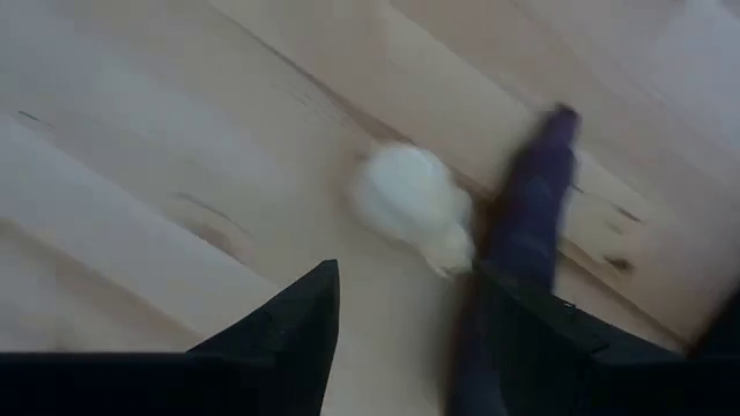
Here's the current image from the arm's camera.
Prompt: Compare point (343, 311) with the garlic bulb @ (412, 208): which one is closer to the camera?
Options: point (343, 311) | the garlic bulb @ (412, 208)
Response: the garlic bulb @ (412, 208)

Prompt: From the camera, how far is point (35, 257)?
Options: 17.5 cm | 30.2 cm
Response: 17.5 cm

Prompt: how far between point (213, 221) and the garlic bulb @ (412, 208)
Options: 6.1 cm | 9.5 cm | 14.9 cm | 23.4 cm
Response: 9.5 cm

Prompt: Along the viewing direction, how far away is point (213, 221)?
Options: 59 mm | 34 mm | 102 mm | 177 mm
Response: 177 mm

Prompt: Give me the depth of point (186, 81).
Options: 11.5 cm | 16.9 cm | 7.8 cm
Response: 16.9 cm

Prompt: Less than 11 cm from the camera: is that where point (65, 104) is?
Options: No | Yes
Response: No

